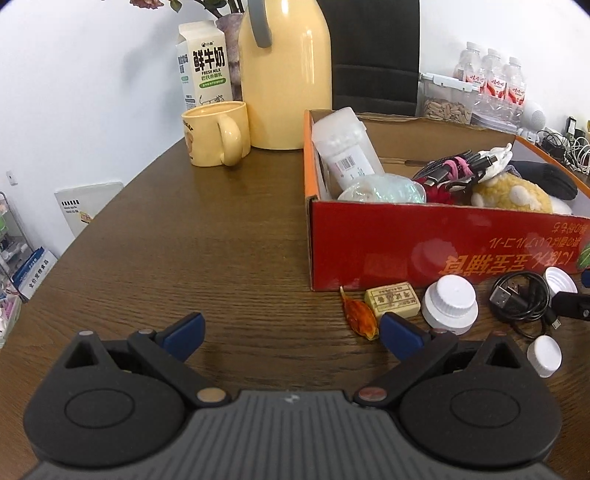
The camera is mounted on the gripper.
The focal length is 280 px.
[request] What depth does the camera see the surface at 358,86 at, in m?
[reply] 0.441 meters
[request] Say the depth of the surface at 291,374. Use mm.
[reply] 141 millimeters
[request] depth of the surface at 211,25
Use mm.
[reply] 365 millimeters
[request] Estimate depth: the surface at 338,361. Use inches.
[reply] 5.7 inches
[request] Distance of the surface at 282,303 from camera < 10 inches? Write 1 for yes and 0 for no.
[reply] 1
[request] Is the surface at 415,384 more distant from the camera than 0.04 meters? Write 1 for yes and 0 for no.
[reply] 1
